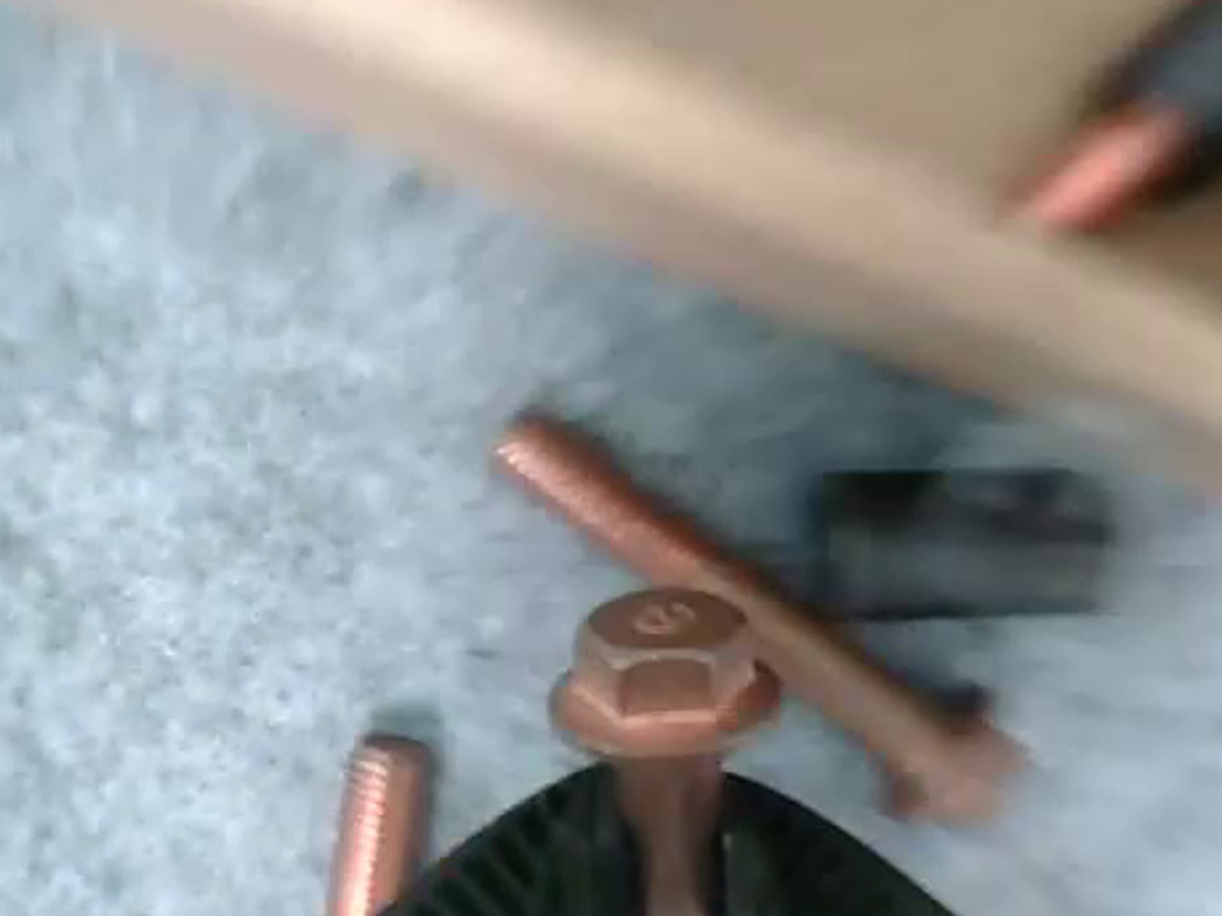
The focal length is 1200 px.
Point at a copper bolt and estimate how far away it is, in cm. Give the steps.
Location: (946, 762)
Edges: (495, 450), (998, 805)
Size in pixels = √((998 - 495)² + (805 - 450)²) = 616 px
Real size ≈ 7.4 cm
Depth = focal length · real size / size in pixels = 1200 · 7.4 / 616 = 14.4 cm
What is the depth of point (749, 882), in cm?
11.3
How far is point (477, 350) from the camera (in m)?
0.14
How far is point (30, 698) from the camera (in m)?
0.14
